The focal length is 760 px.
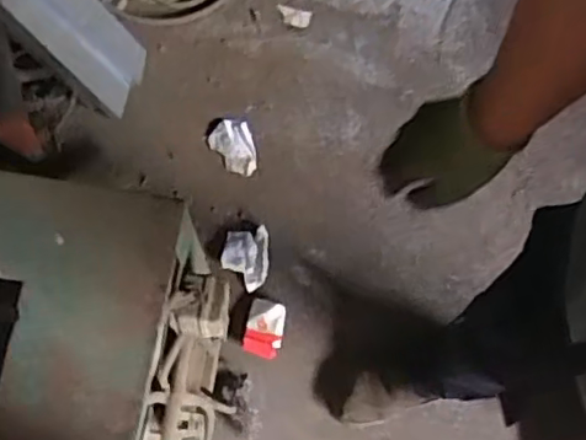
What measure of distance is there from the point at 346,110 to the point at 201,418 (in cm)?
68.3

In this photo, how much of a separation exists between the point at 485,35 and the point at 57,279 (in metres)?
1.150

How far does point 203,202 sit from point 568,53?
985 mm

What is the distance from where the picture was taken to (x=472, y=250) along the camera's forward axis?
1451mm

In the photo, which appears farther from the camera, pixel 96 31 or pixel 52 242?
pixel 96 31

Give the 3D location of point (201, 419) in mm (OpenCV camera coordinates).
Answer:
(-146, 318, 1191)

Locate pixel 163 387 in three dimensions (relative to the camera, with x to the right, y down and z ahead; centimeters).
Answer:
(-15.9, 20.6, 91.8)

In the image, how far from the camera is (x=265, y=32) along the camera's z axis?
62.18 inches

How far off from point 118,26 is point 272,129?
362 mm

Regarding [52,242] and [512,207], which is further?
[512,207]

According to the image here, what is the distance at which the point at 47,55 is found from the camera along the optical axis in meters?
1.376

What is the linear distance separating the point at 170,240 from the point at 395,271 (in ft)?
2.702

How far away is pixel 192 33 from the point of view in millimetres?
1566

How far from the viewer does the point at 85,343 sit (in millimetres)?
652

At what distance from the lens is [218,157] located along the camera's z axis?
1.486 metres

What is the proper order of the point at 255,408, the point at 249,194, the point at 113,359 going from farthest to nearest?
the point at 249,194 > the point at 255,408 > the point at 113,359

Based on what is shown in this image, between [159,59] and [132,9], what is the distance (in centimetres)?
12.1

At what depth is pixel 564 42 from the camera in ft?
1.795

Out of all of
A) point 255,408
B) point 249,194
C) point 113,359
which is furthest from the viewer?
point 249,194

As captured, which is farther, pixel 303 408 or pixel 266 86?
pixel 266 86

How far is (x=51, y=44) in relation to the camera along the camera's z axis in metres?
1.355

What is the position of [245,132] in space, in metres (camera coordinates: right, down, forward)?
(-0.094, -0.173, 1.508)

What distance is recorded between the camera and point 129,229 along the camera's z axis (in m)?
0.680
